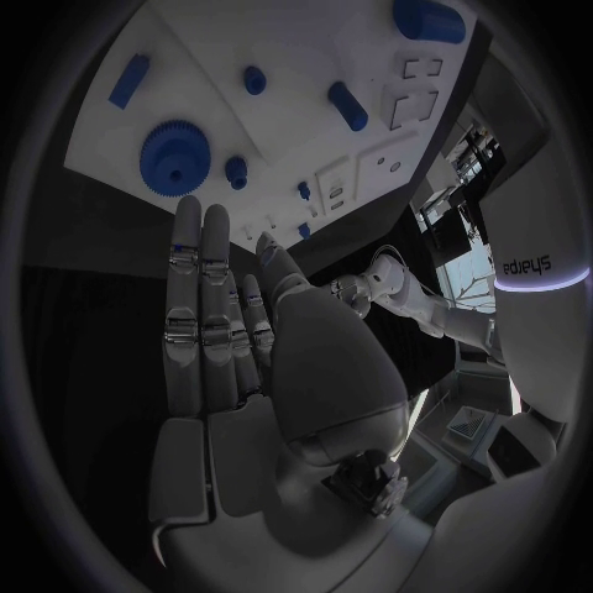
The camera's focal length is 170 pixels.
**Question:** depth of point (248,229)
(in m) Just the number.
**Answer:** 0.255

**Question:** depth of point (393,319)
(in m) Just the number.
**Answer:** 1.317

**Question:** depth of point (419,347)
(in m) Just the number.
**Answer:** 1.232

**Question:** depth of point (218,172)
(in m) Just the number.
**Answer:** 0.141

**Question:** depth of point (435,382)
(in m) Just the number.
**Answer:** 1.103

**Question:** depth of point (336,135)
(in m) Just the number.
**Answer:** 0.153

